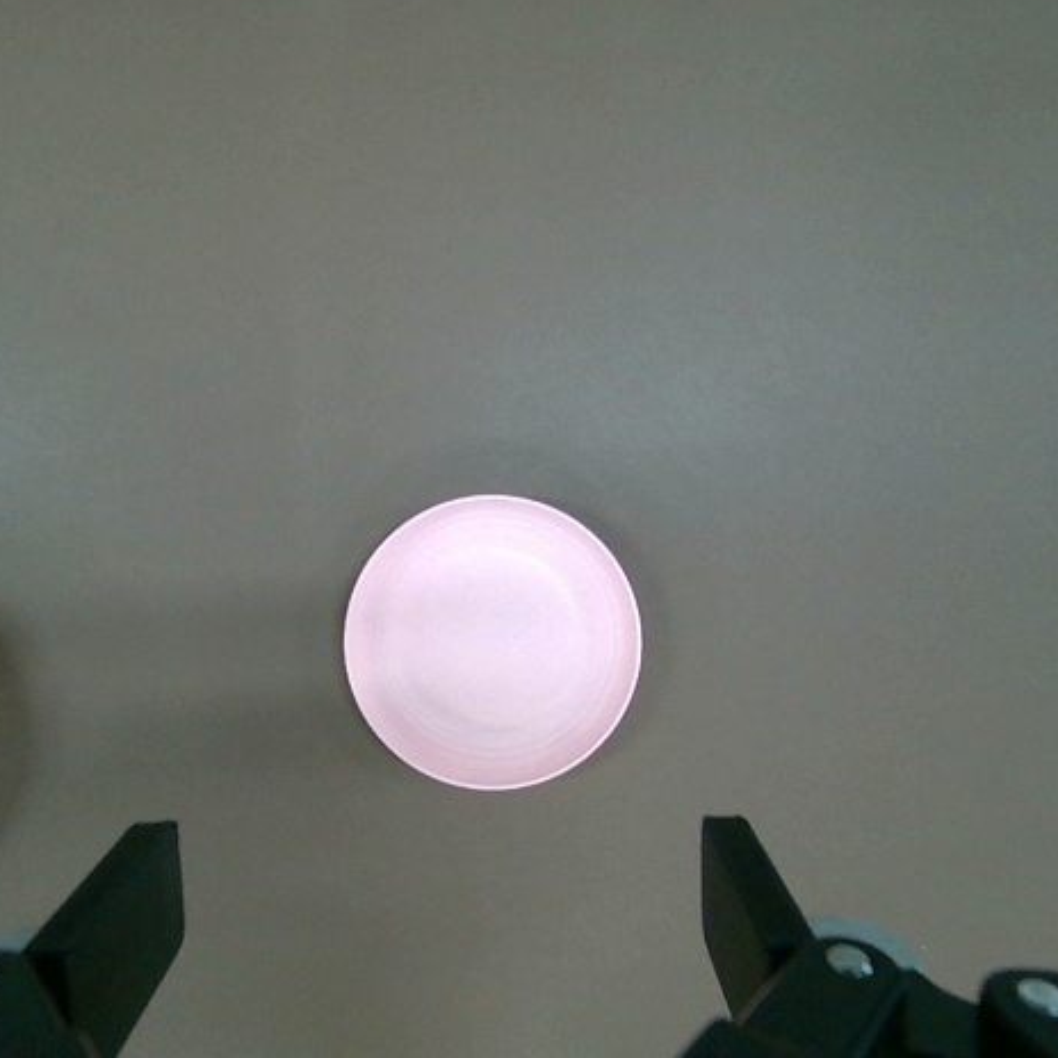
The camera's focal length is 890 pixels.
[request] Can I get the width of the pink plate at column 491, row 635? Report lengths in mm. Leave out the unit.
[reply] 195
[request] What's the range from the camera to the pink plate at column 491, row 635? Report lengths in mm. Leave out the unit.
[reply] 597
